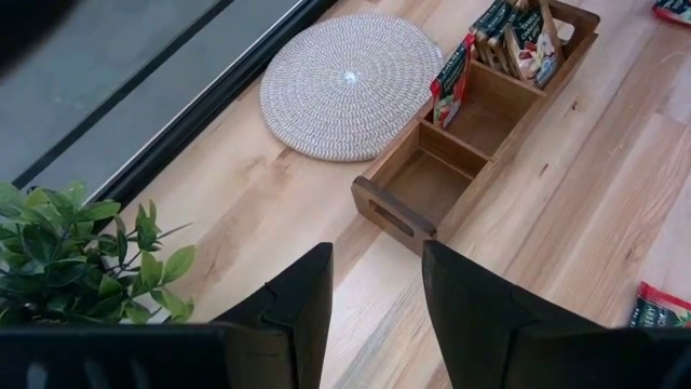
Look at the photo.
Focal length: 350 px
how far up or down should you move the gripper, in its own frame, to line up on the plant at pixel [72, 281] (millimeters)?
64 mm down
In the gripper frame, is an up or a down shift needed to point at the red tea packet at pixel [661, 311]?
Down
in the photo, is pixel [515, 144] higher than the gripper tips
Yes
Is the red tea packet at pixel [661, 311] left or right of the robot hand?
Right
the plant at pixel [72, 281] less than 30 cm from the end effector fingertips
Yes
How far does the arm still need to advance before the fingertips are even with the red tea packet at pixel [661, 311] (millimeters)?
Approximately 107 mm
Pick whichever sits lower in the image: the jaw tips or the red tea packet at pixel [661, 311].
The red tea packet at pixel [661, 311]
